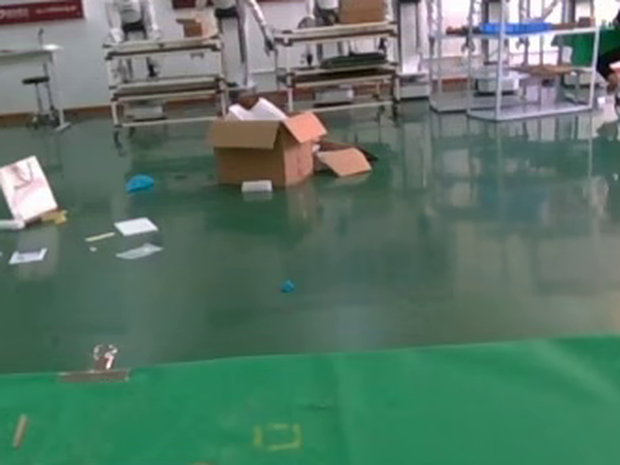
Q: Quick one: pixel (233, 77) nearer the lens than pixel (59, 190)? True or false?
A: False
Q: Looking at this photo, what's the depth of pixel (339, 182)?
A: I'd say 15.1 ft.
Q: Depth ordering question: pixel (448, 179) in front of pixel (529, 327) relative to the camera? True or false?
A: False
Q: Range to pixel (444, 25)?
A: It's 22.3 ft away.
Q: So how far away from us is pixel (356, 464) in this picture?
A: The depth is 1.9 ft.
